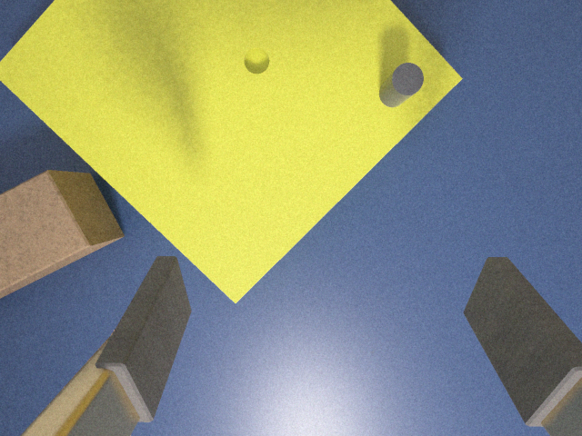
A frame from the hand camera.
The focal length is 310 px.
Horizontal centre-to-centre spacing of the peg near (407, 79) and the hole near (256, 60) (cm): 6
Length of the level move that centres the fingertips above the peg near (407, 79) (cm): 8
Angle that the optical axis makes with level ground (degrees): 85
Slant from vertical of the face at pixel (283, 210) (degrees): 90
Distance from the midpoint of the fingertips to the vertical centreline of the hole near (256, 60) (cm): 9
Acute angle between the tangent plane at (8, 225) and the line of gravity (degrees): 90
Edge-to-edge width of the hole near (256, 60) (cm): 1
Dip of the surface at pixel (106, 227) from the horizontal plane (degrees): 90
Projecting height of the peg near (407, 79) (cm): 2
